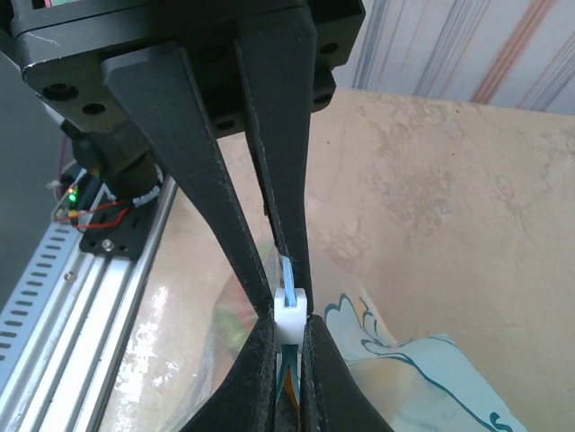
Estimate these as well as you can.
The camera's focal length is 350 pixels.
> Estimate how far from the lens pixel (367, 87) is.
25.8 inches
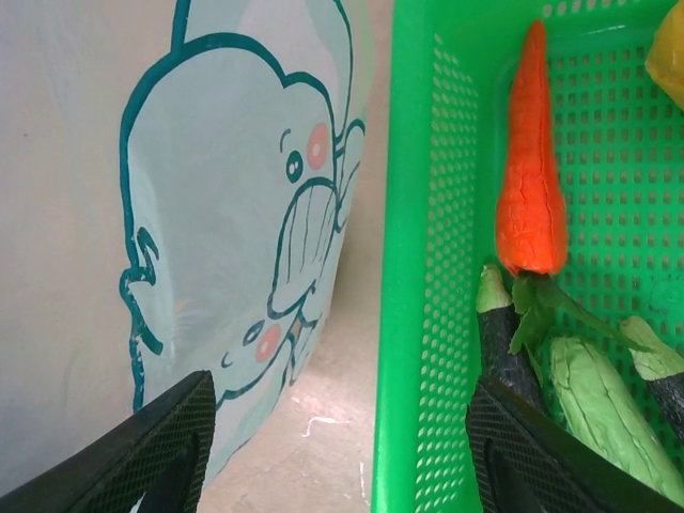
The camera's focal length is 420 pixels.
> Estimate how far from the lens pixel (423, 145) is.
7.5 inches
